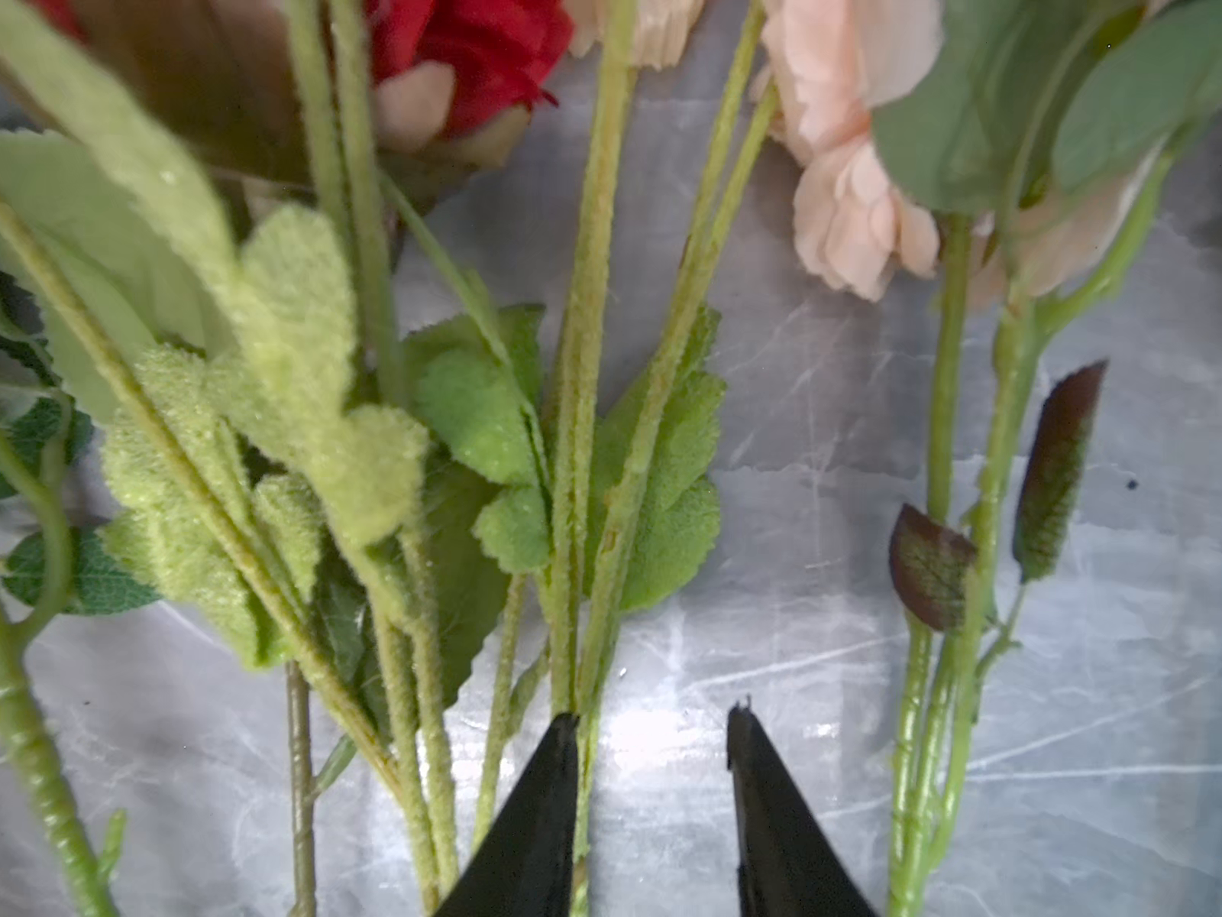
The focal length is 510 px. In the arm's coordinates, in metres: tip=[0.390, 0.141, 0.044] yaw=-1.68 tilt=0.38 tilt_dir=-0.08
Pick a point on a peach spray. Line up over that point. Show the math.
Peach spray: pixel (583, 396)
Going straight down, the gripper lands at: (660, 655)
Error right in the picture: about -0.014 m
Error up in the picture: about 0.059 m
Picture right, in the arm's axes = (cos(yaw), sin(yaw)) = (cos(-1.68), sin(-1.68)) = (-0.109, -0.994)
Picture up, in the arm's axes = (-sin(yaw), cos(yaw)) = (0.994, -0.109)
Move = error right * picture right + error up * picture up = -0.014 * (-0.109, -0.994) + 0.059 * (0.994, -0.109) = (0.060, 0.007) m
New position = tip + move = (0.390, 0.141) + (0.060, 0.007) = (0.450, 0.148) m
Distance to move = sqrt(0.060^2 + 0.007^2) = 0.060 m
Lined up to begin with (within 0.02 m)? 0.060 >= 0.02, so no
